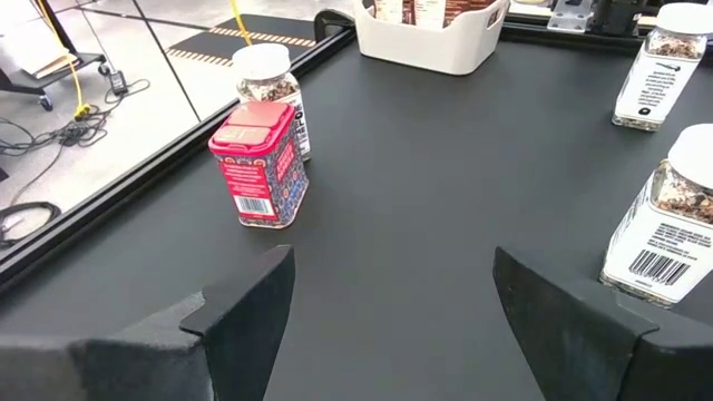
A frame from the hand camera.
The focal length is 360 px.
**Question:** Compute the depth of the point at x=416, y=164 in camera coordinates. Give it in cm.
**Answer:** 34.8 centimetres

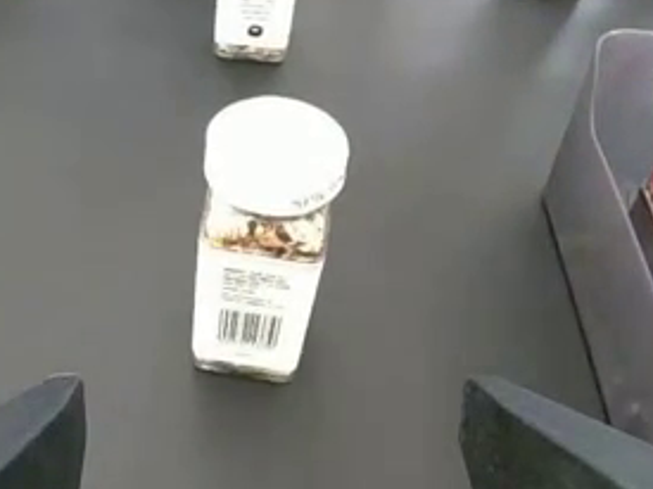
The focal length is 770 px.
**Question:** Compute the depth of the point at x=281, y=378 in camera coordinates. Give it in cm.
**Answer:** 30.5 centimetres

